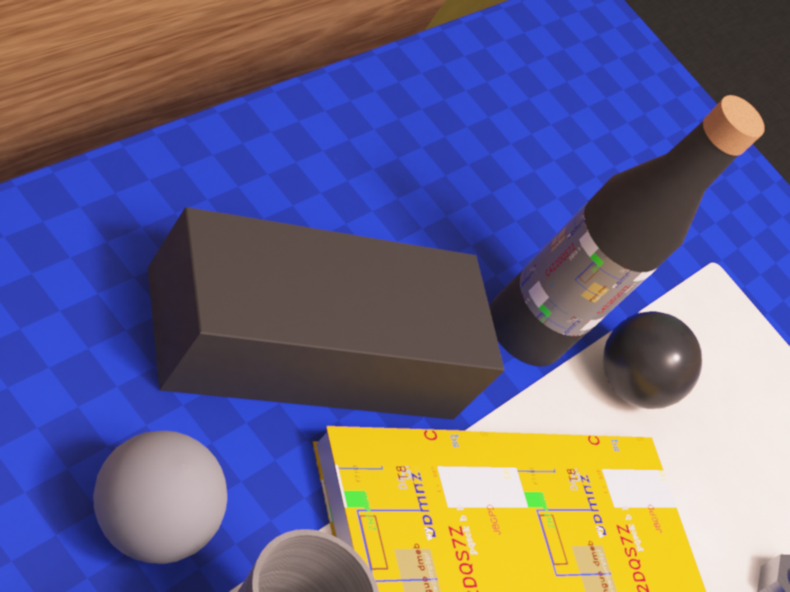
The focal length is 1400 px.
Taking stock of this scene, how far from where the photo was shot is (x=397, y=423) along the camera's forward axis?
857 mm

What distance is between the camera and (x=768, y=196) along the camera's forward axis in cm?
119.3

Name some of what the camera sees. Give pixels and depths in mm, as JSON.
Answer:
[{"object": "box", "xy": [318, 318], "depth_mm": 788}, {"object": "ball", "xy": [160, 497], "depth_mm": 678}]

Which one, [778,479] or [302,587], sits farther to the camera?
[778,479]

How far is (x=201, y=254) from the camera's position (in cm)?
77.3

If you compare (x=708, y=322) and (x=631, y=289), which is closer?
(x=631, y=289)

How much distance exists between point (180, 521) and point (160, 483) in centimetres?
2.1

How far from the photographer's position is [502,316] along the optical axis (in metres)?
0.932

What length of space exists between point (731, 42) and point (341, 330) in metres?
1.935

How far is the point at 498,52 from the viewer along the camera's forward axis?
1.121 m

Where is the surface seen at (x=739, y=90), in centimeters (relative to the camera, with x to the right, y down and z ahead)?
(60.7, -36.3, 247.4)

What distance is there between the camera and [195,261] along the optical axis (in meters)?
0.768

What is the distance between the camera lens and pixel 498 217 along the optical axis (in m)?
1.009

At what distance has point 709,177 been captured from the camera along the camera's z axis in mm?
816

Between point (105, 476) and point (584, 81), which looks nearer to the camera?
point (105, 476)

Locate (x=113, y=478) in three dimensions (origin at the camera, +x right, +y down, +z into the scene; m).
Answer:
(-0.138, 0.089, 0.687)

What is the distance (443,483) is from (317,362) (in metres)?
0.107

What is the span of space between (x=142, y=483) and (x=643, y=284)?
489 millimetres
